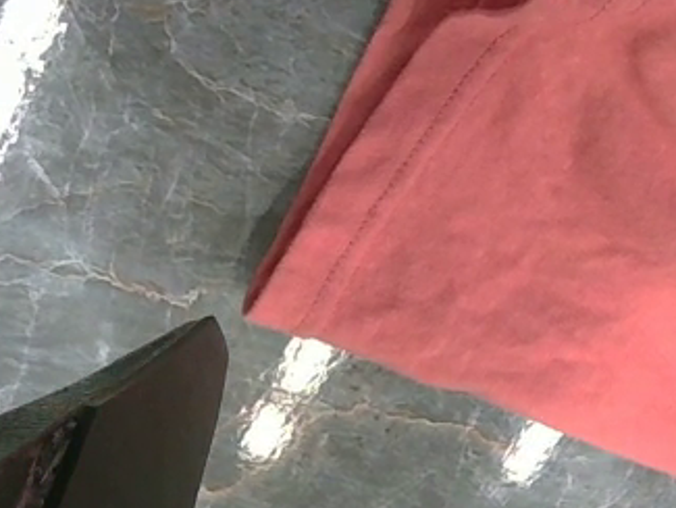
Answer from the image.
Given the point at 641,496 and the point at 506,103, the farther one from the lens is the point at 641,496.
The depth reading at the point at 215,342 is 153 mm.
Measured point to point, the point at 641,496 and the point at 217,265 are 165 mm apart.
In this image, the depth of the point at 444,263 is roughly 219 mm.
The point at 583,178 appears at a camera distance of 219 mm.
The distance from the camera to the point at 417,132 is 204 mm.
